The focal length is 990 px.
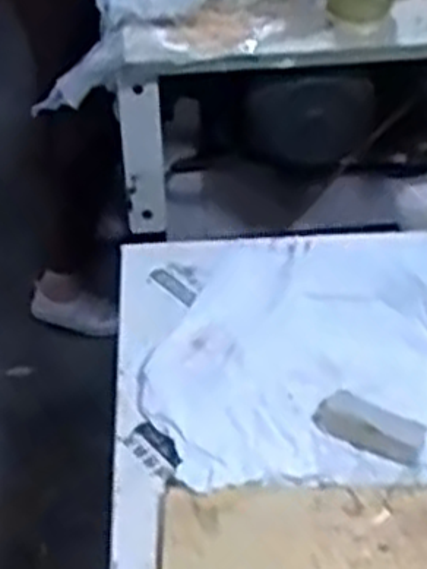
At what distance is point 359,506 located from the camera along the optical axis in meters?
0.62

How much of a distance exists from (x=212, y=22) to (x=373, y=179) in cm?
53.6

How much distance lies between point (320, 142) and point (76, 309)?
33.69 inches

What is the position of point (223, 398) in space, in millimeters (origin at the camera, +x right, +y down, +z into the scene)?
(7, 83, 720)

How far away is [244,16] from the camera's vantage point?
1.28 metres

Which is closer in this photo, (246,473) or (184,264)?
(246,473)

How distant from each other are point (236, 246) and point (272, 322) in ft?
0.42

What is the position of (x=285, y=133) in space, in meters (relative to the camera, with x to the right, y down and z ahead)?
(0.103, -0.215, 1.453)

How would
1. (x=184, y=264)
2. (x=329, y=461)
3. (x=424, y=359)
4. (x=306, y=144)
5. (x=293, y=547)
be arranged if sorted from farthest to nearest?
(x=306, y=144), (x=184, y=264), (x=424, y=359), (x=329, y=461), (x=293, y=547)

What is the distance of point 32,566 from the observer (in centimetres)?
155.8

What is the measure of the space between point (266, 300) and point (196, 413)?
13.5cm

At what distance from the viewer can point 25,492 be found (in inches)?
66.14

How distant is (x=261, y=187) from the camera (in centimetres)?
158.9

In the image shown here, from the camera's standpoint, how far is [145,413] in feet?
2.36

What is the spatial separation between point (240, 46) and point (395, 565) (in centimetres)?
73.9

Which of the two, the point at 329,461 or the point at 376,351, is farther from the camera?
the point at 376,351

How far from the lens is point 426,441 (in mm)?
690

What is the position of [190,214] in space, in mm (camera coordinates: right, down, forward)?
(-41, -125, 1791)

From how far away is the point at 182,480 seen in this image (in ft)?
2.09

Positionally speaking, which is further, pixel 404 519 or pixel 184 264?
pixel 184 264

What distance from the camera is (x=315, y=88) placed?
1.35 meters

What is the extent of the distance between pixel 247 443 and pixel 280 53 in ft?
2.09

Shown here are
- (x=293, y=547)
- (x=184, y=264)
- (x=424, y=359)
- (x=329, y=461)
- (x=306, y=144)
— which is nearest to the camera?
(x=293, y=547)
